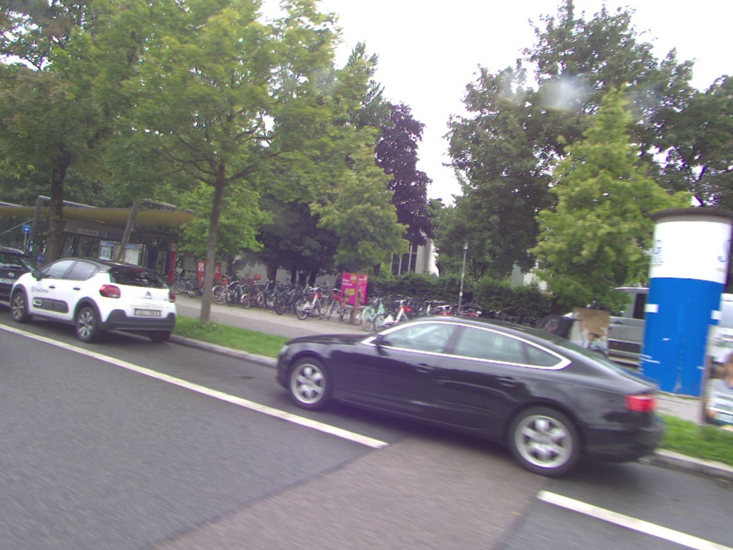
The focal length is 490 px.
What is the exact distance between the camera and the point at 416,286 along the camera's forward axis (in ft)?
115

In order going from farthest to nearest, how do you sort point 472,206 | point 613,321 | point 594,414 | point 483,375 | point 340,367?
point 472,206, point 613,321, point 340,367, point 483,375, point 594,414

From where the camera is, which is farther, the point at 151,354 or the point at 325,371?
the point at 151,354

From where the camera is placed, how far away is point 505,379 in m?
4.97

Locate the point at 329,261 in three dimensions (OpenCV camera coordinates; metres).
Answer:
(-2.28, -0.77, 29.34)

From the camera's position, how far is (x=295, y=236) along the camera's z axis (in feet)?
92.1

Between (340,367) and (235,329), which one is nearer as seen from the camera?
(340,367)

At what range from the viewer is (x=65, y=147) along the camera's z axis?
15297 millimetres

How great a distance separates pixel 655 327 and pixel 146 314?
34.5ft

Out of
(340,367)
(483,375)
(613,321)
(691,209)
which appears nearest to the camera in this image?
(483,375)

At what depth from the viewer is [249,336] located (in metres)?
10.9

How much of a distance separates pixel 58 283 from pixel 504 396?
8517mm

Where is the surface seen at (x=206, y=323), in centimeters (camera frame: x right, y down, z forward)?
(-364, 107, 1090)

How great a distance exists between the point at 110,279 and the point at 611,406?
8189 millimetres

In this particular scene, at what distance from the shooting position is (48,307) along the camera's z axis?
363 inches

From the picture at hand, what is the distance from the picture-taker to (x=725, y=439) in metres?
6.30

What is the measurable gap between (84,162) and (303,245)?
14.8m

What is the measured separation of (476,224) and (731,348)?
18.7 metres

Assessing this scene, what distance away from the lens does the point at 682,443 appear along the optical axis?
6.18 m

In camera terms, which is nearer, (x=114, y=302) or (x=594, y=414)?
(x=594, y=414)

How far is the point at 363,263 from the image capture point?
16.5 metres

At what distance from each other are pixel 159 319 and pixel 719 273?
37.1ft

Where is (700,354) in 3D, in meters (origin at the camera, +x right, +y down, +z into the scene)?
(6.86, 1.58, 10.15)
